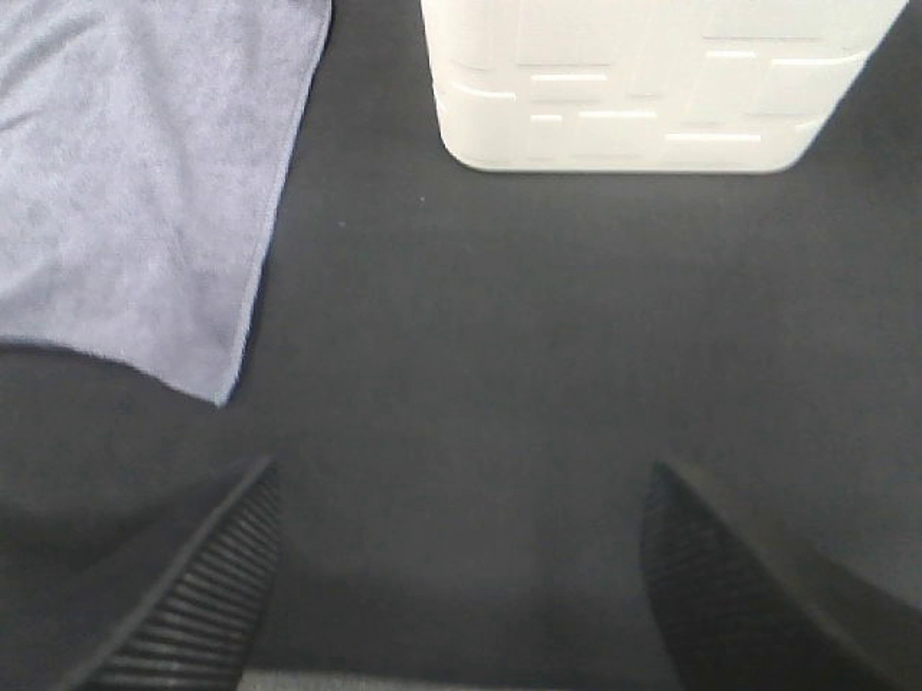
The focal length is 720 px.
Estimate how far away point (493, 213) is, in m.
0.411
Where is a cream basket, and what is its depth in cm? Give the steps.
Position in the image: (649, 85)
Opposite edges: (432, 87), (850, 87)
Apparent size = 850 - 432 = 418 px
Real size: about 21.1 cm
Distance from the camera = focal length * real size / apparent size = 720 * 21.1 / 418 = 36.3 cm
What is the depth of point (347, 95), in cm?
45.9
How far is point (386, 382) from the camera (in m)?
0.359
